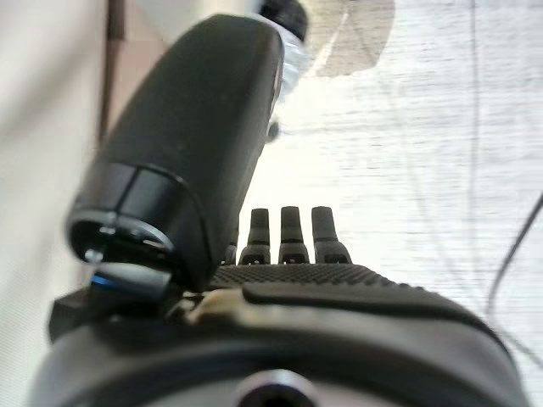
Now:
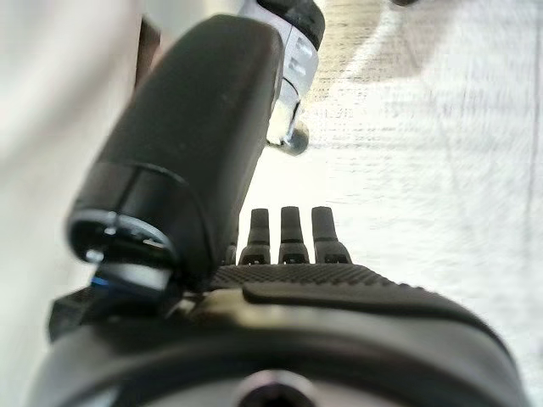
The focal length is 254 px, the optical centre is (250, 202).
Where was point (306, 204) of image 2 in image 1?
[284, 190]
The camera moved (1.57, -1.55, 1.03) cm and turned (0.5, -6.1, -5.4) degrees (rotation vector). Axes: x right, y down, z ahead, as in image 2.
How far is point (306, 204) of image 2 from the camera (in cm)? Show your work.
In image 1: (284, 190)
Lens distortion: small
With the camera's turn undone = (284, 190) rotated by (-0.5, 6.1, 5.4) degrees = (313, 197)
Disparity in x = 313 - 306 = 7 px, too small to triangulate
Depth by eye ≈ 49.3 cm
